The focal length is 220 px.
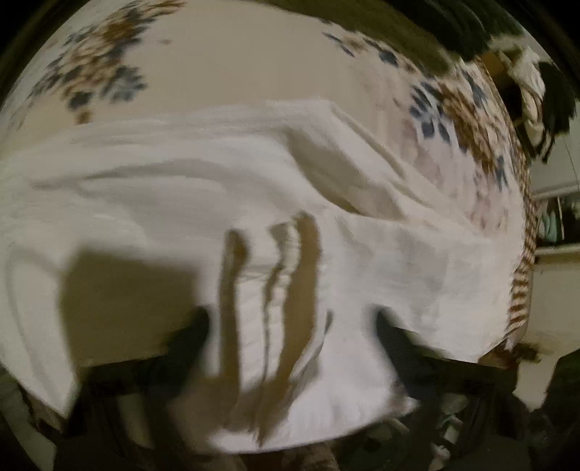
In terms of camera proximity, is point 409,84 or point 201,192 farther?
point 409,84

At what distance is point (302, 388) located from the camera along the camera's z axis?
117 mm

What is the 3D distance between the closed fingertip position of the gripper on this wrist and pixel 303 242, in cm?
3.7

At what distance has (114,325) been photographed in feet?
0.317

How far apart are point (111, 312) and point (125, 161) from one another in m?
0.094

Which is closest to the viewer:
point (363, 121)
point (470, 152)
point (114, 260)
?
point (114, 260)

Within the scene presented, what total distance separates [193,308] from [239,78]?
0.516 ft

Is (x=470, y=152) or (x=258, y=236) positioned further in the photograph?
(x=470, y=152)

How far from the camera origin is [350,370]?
0.136 meters

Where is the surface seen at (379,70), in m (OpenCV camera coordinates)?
(0.090, -0.177, 0.160)

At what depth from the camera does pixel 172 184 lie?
4.50 inches

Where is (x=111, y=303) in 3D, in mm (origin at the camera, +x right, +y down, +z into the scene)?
(-107, 35, 97)

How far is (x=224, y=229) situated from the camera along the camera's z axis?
0.387 ft

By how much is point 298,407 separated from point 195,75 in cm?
23.7

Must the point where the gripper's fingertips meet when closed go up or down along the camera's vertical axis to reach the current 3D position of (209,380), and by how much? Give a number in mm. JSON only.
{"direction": "down", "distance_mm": 44}

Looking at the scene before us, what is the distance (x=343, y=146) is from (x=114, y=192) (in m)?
0.156

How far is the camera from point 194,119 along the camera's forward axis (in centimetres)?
11.8

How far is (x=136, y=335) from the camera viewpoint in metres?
0.100

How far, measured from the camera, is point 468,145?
0.190 meters

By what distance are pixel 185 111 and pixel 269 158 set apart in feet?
0.224

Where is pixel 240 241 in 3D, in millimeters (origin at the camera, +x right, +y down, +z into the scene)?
(-27, -2, 118)

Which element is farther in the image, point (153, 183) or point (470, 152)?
point (470, 152)

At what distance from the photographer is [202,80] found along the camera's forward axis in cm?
11.8

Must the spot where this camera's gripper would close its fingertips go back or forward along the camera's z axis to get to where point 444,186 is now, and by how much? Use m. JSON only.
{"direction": "forward", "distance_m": 0.042}

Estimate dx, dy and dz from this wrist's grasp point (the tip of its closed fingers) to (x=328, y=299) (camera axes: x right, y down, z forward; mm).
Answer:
(24, -1, 4)

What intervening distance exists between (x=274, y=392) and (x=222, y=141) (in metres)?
0.157

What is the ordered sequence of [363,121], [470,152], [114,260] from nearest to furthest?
[114,260], [363,121], [470,152]
